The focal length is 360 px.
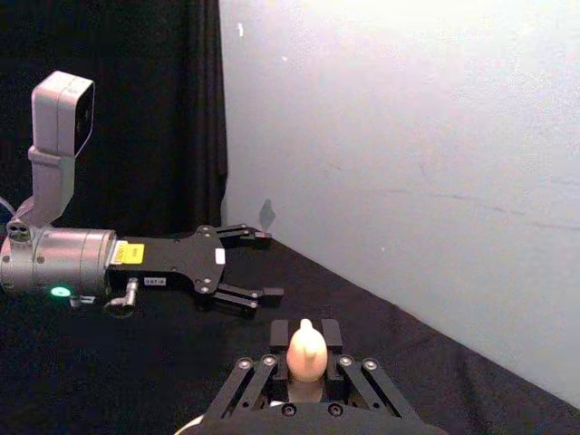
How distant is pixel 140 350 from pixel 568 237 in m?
0.464

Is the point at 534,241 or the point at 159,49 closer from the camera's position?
the point at 534,241

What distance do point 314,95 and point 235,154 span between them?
1.117ft

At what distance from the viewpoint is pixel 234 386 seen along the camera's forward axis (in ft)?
0.384

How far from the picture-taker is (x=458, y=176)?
432 millimetres

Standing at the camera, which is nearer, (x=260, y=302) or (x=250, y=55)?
(x=260, y=302)

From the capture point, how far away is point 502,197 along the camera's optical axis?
1.288 ft

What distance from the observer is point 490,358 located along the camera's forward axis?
1.393 ft

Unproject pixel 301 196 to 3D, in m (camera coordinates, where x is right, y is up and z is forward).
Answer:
(0.026, 0.042, 0.703)

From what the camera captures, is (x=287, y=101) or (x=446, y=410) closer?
(x=446, y=410)

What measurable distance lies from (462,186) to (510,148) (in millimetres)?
67

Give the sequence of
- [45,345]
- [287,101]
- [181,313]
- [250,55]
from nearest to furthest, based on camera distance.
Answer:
[45,345] → [181,313] → [287,101] → [250,55]

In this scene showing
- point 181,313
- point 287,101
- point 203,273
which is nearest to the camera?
point 203,273

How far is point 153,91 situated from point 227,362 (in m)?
0.720

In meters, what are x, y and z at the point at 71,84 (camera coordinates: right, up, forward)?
(-0.133, 0.082, 0.217)

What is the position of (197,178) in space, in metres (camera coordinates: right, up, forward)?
(-0.239, 0.102, 0.939)

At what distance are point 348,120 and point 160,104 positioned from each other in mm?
533

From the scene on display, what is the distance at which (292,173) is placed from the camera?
71.7 centimetres

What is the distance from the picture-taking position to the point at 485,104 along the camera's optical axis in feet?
1.296

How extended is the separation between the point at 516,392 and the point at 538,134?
0.264 m

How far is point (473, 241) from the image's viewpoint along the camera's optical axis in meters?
0.426

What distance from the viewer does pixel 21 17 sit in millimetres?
704

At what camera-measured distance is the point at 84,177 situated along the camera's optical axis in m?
0.833
